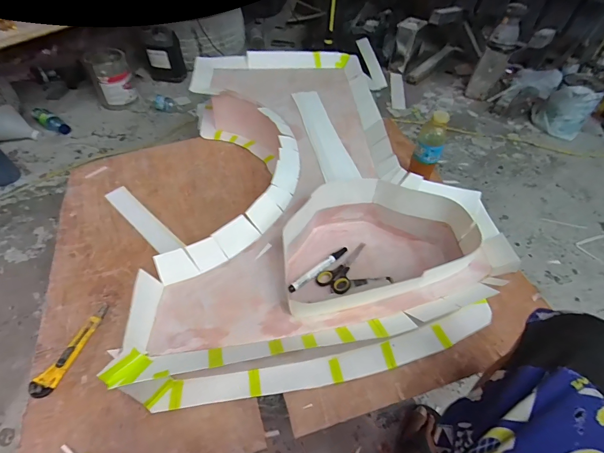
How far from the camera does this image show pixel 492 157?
136.7 centimetres

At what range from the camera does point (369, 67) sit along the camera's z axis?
1.73m

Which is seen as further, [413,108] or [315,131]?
[413,108]

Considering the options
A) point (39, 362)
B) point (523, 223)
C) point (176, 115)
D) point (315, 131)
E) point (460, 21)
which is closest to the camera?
point (39, 362)

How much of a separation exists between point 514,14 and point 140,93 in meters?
1.76

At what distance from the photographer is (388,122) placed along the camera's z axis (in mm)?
1002

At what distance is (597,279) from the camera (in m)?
0.96

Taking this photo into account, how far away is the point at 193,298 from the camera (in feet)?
1.65

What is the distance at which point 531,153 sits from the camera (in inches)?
53.54

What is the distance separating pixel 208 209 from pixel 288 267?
295mm

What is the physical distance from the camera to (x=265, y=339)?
0.45 meters

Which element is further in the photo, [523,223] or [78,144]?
[78,144]

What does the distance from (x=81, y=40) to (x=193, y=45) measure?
78.9 centimetres

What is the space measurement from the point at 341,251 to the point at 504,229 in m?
0.77

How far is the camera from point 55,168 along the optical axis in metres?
1.25

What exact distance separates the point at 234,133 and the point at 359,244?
54.4 cm

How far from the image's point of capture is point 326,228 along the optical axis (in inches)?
27.47

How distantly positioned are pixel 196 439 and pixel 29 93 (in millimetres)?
1983

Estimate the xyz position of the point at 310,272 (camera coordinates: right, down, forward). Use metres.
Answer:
(0.017, 0.086, 0.609)

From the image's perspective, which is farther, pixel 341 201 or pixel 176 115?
pixel 176 115

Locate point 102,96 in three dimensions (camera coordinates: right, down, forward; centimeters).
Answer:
(-91.2, -59.4, 148.3)

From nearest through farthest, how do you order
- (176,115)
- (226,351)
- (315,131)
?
(226,351), (315,131), (176,115)

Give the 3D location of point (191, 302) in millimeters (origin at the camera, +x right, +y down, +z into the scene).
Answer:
(-170, 118, 499)
